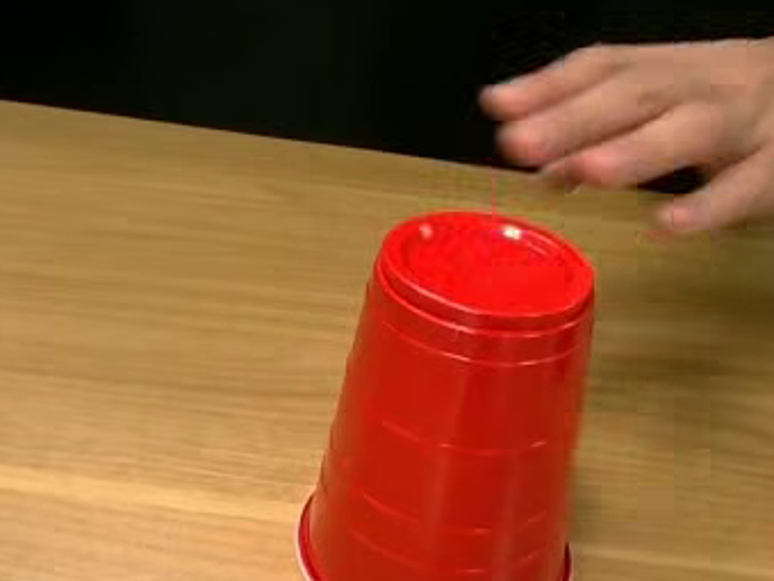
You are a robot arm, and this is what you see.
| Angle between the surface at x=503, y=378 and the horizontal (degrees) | 83 |
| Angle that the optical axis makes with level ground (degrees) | 30 |
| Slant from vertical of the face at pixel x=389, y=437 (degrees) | 6 |
